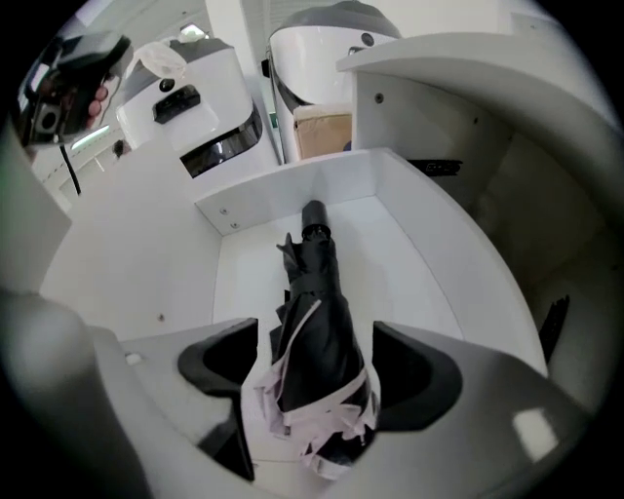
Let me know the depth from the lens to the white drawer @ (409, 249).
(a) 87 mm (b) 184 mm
b

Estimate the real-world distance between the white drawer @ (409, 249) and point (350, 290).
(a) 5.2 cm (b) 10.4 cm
b

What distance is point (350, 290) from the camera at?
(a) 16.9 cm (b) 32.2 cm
a

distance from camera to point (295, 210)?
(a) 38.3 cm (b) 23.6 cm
b

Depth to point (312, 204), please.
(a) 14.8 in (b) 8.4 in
b

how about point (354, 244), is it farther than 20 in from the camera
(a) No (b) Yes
a

